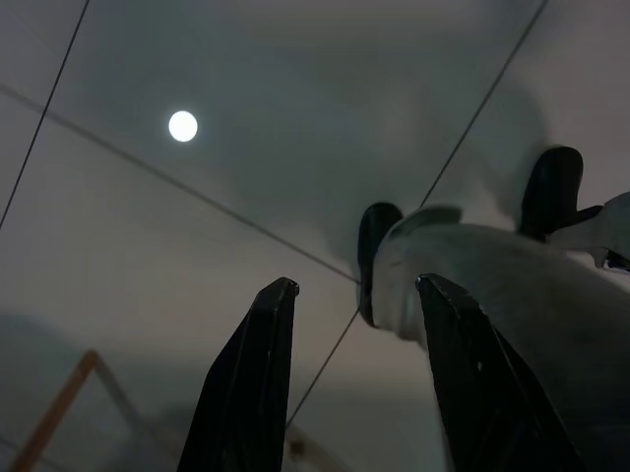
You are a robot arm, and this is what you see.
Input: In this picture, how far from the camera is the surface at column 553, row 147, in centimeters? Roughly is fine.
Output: around 59 centimeters
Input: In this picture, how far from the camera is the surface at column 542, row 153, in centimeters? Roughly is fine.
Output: around 59 centimeters
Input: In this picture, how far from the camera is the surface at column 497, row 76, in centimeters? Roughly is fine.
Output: around 57 centimeters
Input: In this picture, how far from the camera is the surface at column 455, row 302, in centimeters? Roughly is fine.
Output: around 9 centimeters
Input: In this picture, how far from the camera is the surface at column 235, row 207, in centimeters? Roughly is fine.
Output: around 61 centimeters
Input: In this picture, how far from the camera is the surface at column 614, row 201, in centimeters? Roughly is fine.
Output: around 43 centimeters
